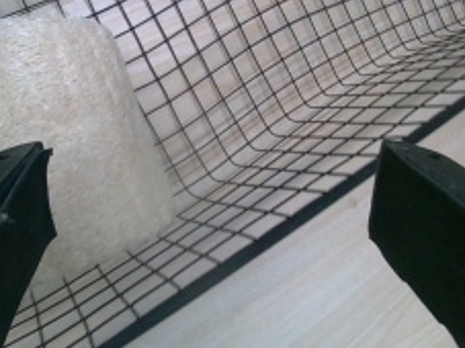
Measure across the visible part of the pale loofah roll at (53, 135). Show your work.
Physical size ≈ 7.8 cm
Opposite edges: (7, 18), (102, 260)
Apparent size = √((102 - 7)² + (260 - 18)²) = 260 px
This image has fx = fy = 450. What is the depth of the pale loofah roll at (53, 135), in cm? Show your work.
Distance = focal length × physical size / apparent size = 450 × 7.8 / 260 = 13.5 cm
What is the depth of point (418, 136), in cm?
14.8
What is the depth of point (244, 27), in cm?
22.3
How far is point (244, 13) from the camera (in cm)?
22.3
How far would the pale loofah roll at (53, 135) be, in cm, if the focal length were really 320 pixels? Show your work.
Distance = focal length × physical size / apparent size = 320 × 7.8 / 260 = 9.6 cm
